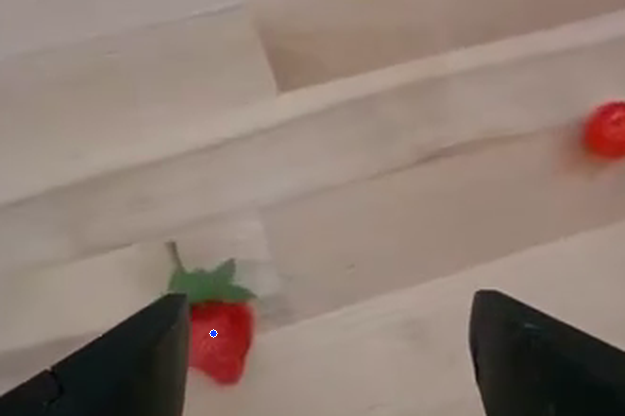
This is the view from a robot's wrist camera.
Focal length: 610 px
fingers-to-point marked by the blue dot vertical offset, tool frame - down: 6 centimeters
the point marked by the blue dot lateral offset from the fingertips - left: 3 centimeters
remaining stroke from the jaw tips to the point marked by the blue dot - 9 centimeters
